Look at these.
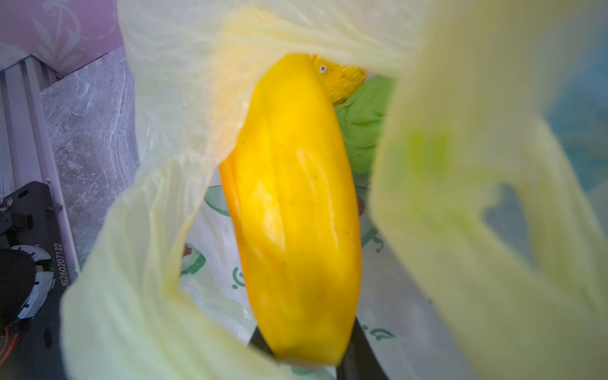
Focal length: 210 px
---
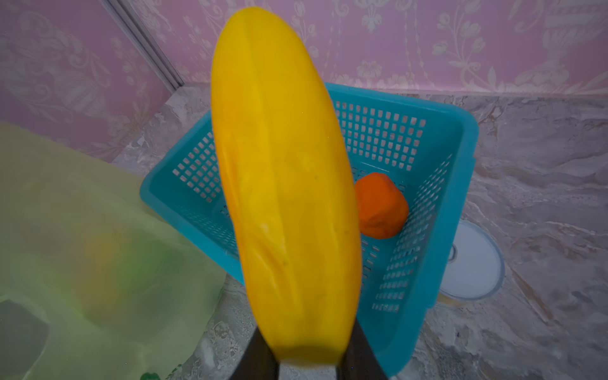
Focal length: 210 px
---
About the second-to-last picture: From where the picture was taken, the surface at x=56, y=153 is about 25.0 cm away.
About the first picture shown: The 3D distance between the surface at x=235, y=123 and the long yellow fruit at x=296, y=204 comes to 3.2 cm.
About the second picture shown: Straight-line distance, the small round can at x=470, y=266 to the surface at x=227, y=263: 22.7 cm.
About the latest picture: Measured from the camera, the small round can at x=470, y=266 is 19.8 cm away.
